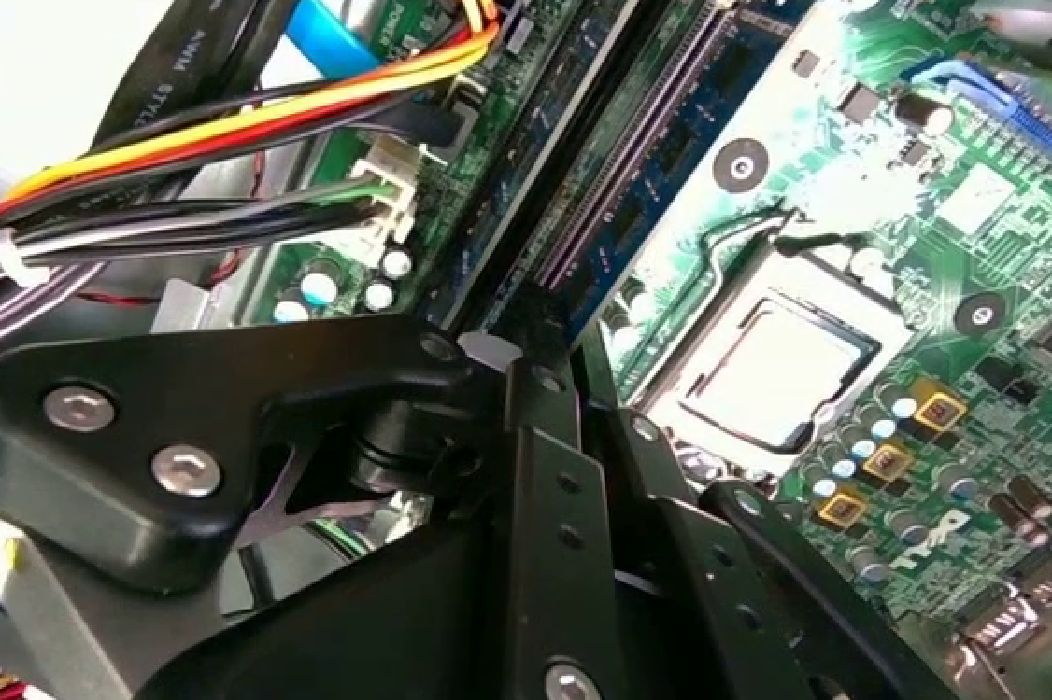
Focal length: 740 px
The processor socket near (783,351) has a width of 2.1 in.
